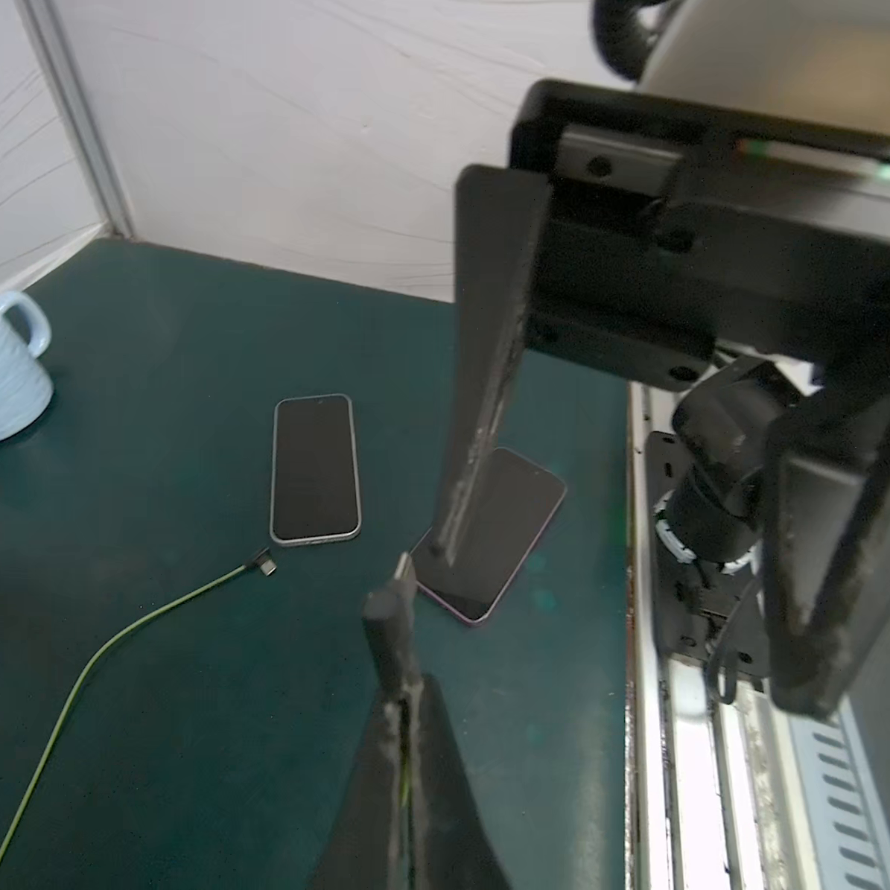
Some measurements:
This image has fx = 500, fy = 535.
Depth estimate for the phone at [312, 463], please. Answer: About 441 mm.
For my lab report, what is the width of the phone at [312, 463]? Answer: About 74 mm.
